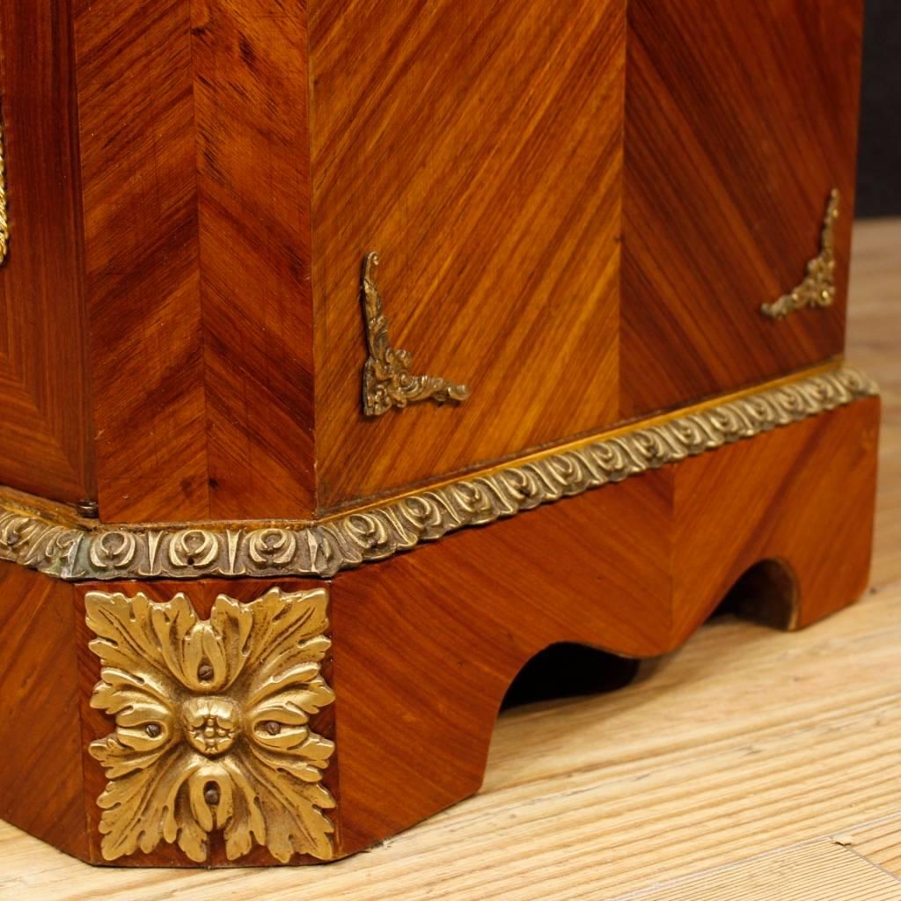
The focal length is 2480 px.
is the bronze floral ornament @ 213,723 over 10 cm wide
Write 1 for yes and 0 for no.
0

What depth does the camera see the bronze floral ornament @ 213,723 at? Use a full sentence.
Judging by eye, the bronze floral ornament @ 213,723 is 77.3 cm from the camera.

